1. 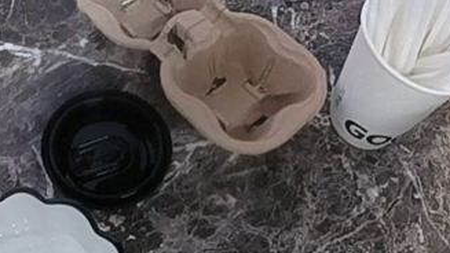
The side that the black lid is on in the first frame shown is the left.
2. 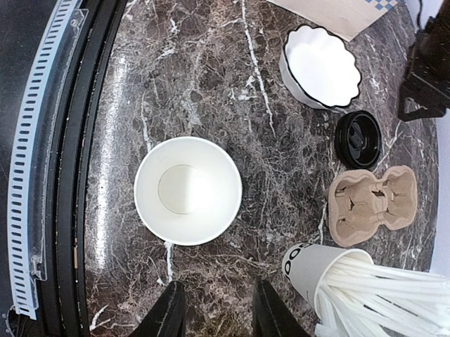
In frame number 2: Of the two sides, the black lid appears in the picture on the right.
